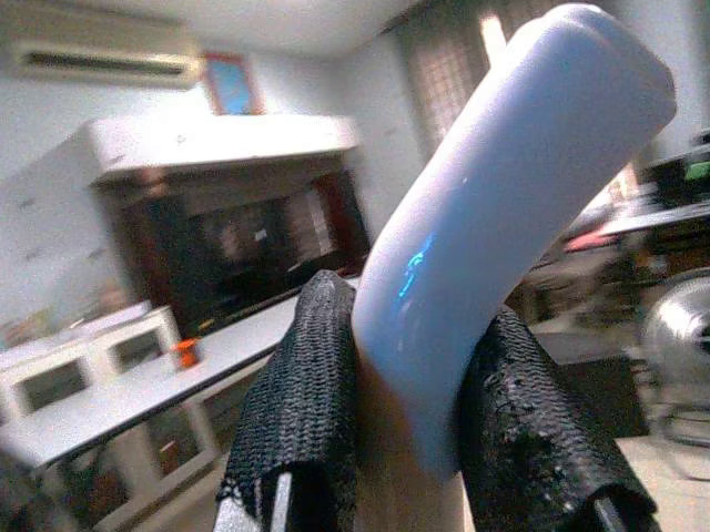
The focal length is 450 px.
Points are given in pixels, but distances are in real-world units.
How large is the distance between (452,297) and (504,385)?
0.046 ft

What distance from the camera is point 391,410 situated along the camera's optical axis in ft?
0.234

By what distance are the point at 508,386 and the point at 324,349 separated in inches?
1.05

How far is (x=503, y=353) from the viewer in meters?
0.067

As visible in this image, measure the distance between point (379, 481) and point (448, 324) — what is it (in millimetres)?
31

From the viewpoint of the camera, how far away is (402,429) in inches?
2.82

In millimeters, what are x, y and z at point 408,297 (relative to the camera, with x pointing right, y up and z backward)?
(8, -5, -68)

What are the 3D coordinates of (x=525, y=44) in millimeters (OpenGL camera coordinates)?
(26, 33, -68)

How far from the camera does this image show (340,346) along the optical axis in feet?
0.232

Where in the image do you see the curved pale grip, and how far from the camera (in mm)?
(504, 211), 66 mm

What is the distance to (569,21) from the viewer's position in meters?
0.066

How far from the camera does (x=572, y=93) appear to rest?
0.211ft

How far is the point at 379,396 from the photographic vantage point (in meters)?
0.072

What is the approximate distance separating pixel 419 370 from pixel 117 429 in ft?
3.650

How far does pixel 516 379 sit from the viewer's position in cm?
6.3
